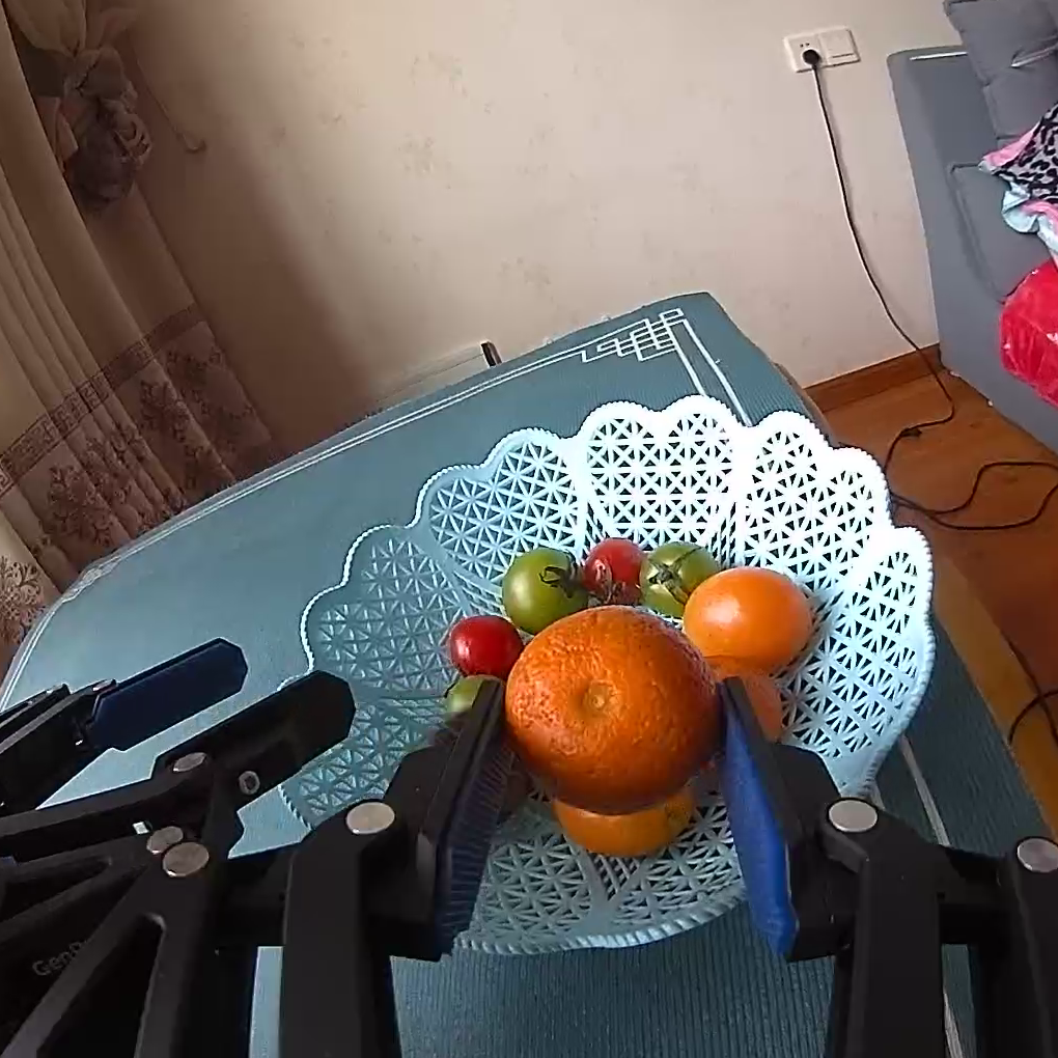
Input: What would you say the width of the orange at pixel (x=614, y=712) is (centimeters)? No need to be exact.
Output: 3 cm.
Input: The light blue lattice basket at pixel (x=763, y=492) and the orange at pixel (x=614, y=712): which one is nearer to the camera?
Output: The orange.
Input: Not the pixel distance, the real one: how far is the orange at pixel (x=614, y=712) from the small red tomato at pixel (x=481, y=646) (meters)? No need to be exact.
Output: 0.14 m.
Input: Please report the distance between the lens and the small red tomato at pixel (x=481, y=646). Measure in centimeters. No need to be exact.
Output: 23 cm.
